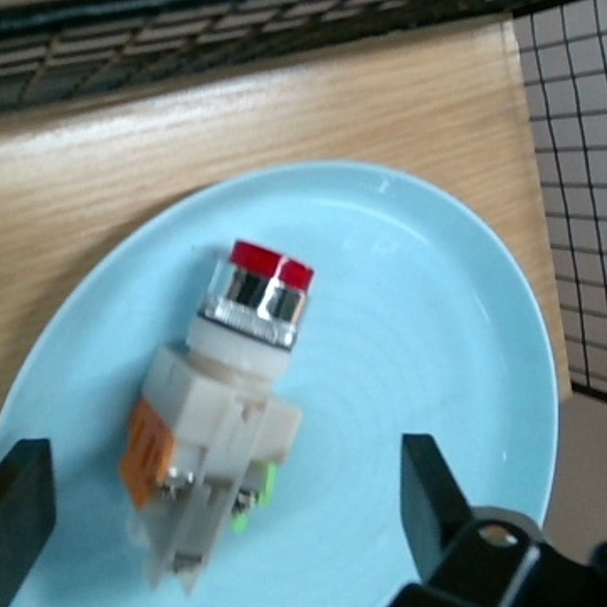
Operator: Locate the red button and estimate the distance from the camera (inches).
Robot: <226, 407>, 6.1 inches
